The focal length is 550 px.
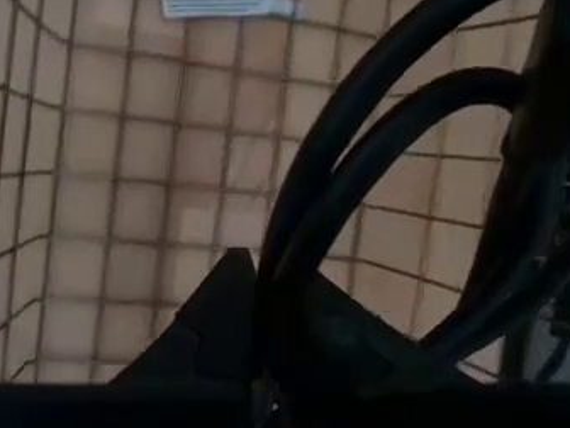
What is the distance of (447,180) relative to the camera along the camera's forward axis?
30.8 cm

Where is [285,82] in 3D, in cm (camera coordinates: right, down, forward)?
(0.0, -6.4, 26.6)

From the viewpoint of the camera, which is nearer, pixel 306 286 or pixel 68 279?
pixel 306 286

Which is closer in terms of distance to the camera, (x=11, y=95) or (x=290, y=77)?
(x=11, y=95)

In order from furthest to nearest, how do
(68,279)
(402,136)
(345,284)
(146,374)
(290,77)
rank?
(345,284) > (290,77) > (68,279) > (402,136) > (146,374)

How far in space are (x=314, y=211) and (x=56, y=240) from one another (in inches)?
7.21

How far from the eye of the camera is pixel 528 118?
3.73 inches

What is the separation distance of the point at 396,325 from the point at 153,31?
0.652ft

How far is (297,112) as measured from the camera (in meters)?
0.271

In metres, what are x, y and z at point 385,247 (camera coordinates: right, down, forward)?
(0.052, 0.017, 0.300)

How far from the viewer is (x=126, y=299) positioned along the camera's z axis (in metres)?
0.252

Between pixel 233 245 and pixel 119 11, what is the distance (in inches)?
4.75

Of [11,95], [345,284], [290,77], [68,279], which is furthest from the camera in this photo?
[345,284]

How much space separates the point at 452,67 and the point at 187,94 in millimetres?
143

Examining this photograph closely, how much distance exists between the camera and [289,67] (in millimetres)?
266

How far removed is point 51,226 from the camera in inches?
9.27

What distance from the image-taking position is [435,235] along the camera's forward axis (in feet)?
1.020

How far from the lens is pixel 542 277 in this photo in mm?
117

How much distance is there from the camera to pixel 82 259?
24.2 cm

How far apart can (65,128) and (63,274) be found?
0.216 feet

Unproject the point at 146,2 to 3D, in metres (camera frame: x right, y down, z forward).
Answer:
(-0.062, -0.095, 0.236)

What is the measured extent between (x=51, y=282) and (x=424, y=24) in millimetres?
208

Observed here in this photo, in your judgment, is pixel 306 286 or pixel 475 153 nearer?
pixel 306 286
